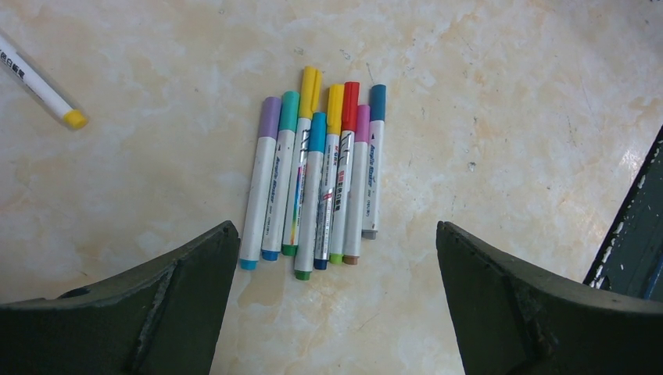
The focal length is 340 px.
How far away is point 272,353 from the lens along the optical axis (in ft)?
0.765

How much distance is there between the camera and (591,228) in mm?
334

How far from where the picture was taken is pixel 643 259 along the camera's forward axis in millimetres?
347

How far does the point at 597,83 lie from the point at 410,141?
242 mm

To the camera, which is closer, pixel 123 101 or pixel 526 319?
pixel 526 319

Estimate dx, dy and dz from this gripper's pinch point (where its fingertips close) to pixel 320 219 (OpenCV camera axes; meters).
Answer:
(-0.012, 0.004, 0.098)

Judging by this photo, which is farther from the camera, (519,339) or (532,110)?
(532,110)

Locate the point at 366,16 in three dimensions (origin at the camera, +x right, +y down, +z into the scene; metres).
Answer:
(0.025, -0.145, 0.284)

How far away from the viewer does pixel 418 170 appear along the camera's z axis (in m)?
0.283

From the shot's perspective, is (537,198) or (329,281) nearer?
(329,281)

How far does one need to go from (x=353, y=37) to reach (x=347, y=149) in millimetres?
97

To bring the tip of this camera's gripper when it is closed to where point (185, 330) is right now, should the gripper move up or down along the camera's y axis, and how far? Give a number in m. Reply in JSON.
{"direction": "down", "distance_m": 0.022}

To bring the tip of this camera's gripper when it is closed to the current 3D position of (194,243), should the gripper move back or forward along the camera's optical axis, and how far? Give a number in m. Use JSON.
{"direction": "back", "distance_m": 0.035}

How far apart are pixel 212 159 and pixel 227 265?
12.1 cm

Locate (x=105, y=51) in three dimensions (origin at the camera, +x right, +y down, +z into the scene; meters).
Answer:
(-0.154, -0.091, 0.222)

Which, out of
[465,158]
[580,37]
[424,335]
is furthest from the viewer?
[580,37]

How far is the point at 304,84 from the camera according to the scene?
0.826ft

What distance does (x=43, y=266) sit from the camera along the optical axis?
200 mm

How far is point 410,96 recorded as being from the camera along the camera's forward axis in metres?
0.288

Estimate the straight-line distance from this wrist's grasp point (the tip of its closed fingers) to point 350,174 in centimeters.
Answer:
11.5

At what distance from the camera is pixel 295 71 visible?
0.260 meters

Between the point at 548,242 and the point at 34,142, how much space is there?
0.409 metres

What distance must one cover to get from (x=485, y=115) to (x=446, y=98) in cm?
4.2

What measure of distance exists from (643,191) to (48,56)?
0.542 meters

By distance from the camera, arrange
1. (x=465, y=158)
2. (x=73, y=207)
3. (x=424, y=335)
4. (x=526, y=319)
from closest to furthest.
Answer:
(x=526, y=319) < (x=73, y=207) < (x=424, y=335) < (x=465, y=158)

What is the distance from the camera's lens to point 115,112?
0.722ft

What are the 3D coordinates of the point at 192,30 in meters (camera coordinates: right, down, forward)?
(-0.104, -0.113, 0.240)
